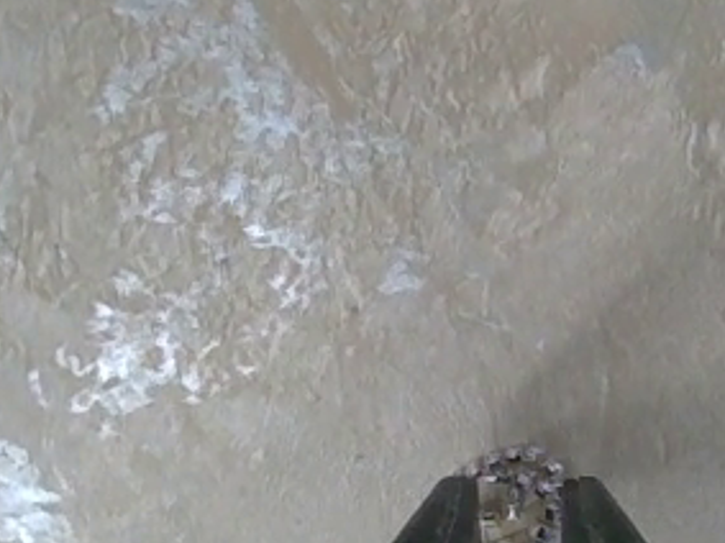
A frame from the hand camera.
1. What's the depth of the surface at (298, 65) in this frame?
Roughly 0.15 m from the viewpoint.
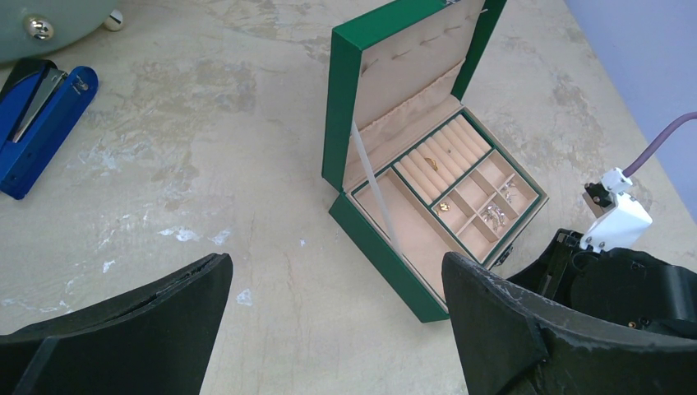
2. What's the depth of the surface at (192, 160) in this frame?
Roughly 0.40 m from the viewpoint.
